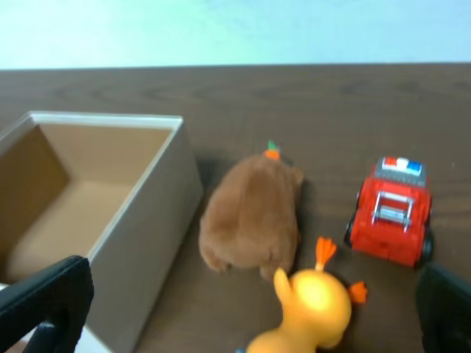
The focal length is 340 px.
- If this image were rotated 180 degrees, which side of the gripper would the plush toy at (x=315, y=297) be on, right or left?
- Left
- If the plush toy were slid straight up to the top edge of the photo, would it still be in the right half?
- Yes
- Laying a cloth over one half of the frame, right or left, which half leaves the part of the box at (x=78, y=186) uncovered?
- Right
